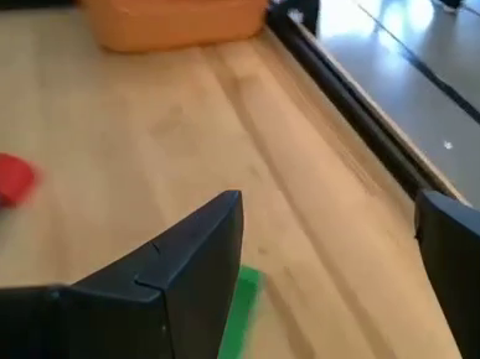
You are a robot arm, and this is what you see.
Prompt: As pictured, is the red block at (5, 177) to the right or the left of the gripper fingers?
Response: left

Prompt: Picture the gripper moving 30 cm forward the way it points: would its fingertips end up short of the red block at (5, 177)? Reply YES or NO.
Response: NO

